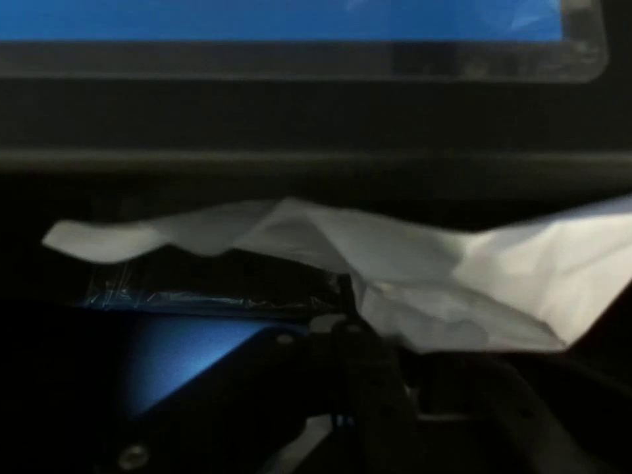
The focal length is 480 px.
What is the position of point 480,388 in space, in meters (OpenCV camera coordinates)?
(0.033, 0.031, 0.100)

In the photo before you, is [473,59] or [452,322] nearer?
[473,59]

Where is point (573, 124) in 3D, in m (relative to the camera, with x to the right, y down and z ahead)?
(0.043, -0.019, 0.083)

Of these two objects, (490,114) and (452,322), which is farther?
(452,322)

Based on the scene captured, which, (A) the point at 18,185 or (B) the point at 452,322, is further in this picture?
(B) the point at 452,322

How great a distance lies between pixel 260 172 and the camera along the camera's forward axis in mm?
86

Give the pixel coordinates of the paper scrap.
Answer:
[411, 263]

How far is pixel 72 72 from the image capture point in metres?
0.087

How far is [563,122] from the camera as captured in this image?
0.083 metres

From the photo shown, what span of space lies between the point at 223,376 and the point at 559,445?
0.063m

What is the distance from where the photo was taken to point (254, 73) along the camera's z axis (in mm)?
86

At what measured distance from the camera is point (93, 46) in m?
0.088

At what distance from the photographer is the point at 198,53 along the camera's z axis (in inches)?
3.42

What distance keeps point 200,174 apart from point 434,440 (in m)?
0.064

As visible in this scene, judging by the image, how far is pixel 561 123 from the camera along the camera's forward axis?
8.3 cm

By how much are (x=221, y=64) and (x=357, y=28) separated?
25 mm

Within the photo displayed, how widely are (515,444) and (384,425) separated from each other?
2.2cm

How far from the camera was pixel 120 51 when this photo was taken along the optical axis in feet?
0.286
